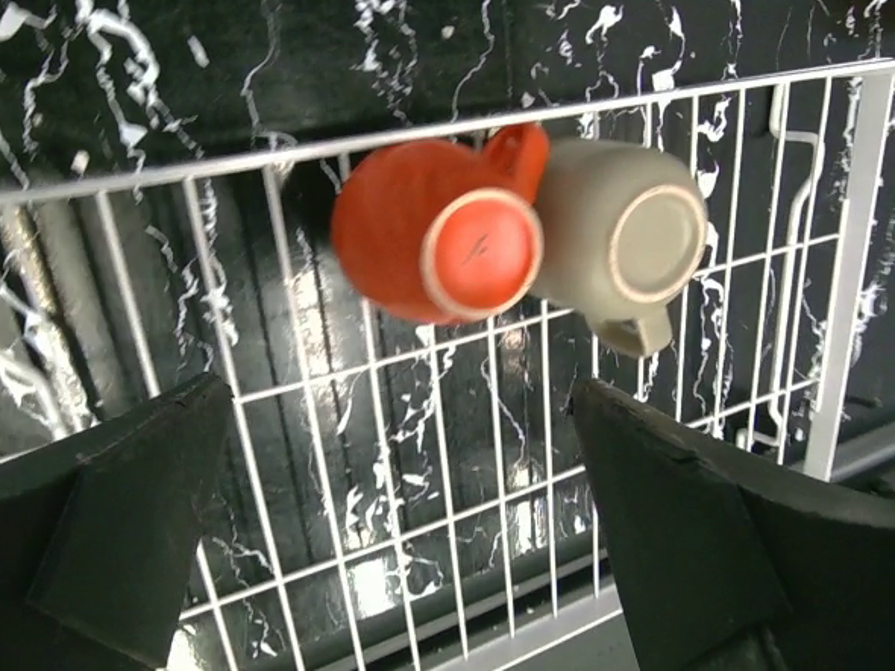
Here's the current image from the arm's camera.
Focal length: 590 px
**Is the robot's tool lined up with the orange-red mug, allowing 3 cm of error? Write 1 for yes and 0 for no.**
1

